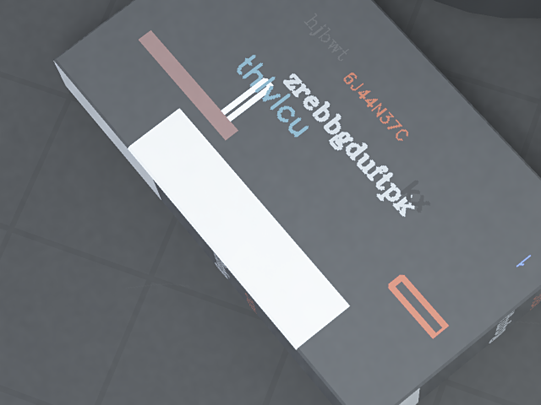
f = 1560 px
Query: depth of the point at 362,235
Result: about 47.3 centimetres
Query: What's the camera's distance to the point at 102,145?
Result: about 51.3 centimetres
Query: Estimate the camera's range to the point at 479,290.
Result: about 46.5 centimetres
